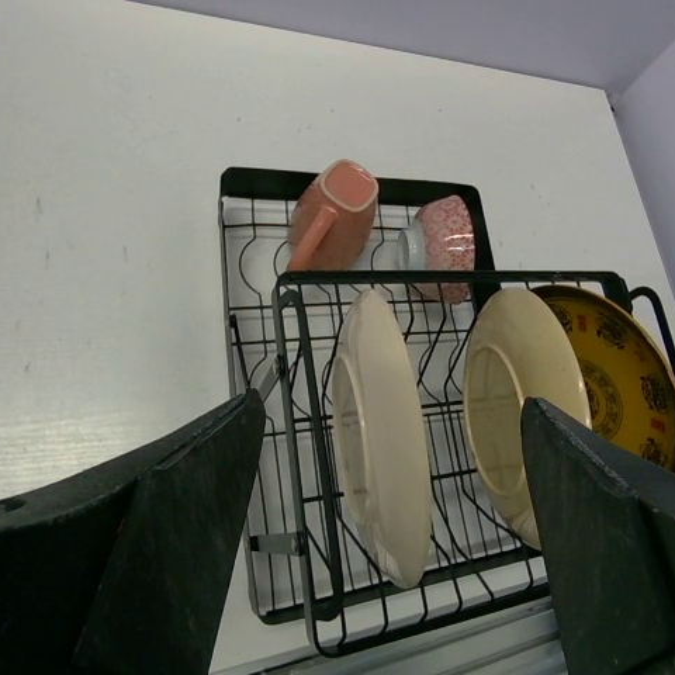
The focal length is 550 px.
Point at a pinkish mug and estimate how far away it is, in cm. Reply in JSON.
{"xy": [332, 221], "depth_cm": 49.5}
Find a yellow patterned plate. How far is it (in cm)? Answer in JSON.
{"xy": [637, 414], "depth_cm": 31.3}
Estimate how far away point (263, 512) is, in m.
0.494
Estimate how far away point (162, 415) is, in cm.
49.6
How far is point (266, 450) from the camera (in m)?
0.511
